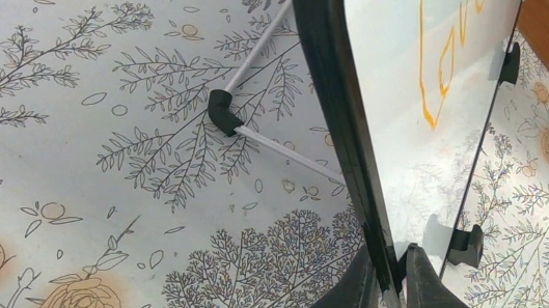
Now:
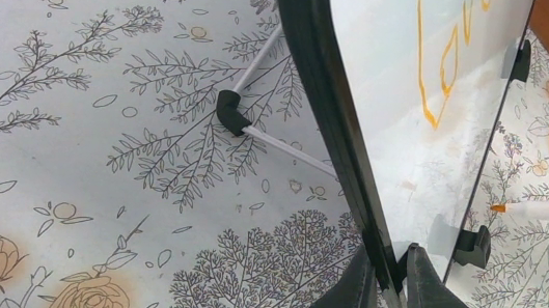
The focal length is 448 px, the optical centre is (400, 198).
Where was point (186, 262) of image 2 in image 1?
[178, 263]
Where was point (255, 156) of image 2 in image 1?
[248, 155]
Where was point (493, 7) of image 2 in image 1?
[489, 9]
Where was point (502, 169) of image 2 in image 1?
[493, 170]
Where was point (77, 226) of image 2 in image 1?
[66, 227]
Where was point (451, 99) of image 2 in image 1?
[447, 99]
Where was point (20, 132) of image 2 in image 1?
[5, 130]
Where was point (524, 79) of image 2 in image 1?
[513, 81]
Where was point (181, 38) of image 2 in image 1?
[171, 36]
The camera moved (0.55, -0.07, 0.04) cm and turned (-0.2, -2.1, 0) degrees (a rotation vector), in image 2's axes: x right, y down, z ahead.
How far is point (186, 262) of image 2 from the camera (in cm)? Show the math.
Match in image 1: (178, 263)
Lens distortion: small
Corrected for the turn = (178, 263) rotated by (0.2, 2.1, 0) degrees = (198, 260)
Shift in x = 198 - 186 = 12 px
Pixels from centre = 198 - 400 = -202 px
Depth = (focal length * move right - pixels from centre * move ahead) / shift = (448 * 0.55 - (-202) * 0.04) / 12 = (246.4 - (-8.08)) / 12 = 254.48 / 12 = 21.2 cm
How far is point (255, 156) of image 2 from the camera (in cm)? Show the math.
Match in image 1: (248, 155)
Lens distortion: small
Corrected for the turn = (248, 155) rotated by (0.2, 2.1, 0) degrees = (266, 154)
Shift in x = 266 - 255 = 11 px
Pixels from centre = 266 - 400 = -134 px
Depth = (focal length * move right - pixels from centre * move ahead) / shift = (448 * 0.55 - (-134) * 0.04) / 11 = (246.4 - (-5.36)) / 11 = 251.76 / 11 = 22.9 cm
